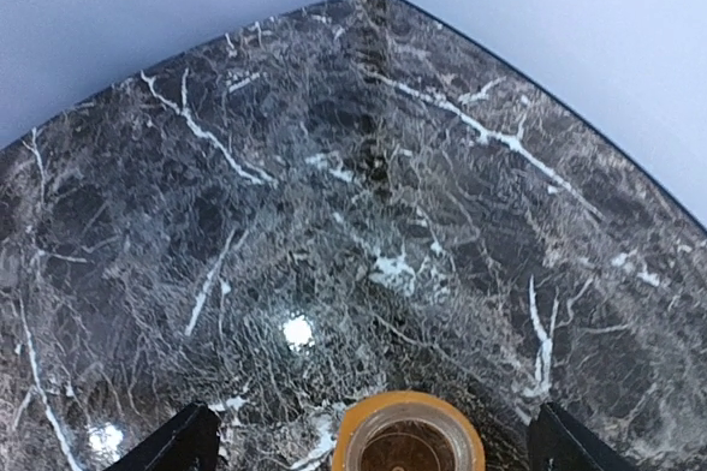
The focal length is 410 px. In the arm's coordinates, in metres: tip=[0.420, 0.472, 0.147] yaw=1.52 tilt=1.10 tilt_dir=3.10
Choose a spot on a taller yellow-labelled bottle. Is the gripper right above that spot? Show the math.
Taller yellow-labelled bottle: pixel (410, 453)
Where the gripper would land: (375, 443)
Error right in the image ≈ 0.011 m
Error up in the image ≈ -0.004 m
Image right, in the arm's axes = (cos(yaw), sin(yaw)) = (cos(1.52), sin(1.52)) = (0.051, 0.999)
Image up, in the arm's axes = (-sin(yaw), cos(yaw)) = (-0.999, 0.051)
Move = error right × image right + error up × image up = 0.011 × (0.051, 0.999) + (-0.004) × (-0.999, 0.051) = (0.005, 0.011) m
New position = tip + move = (0.420, 0.472) + (0.005, 0.011) = (0.425, 0.483) m
Distance to move = √(0.005² + 0.011²) = 0.012 m
Lined up (within 0.02 m)? 0.012 < 0.02, so yes
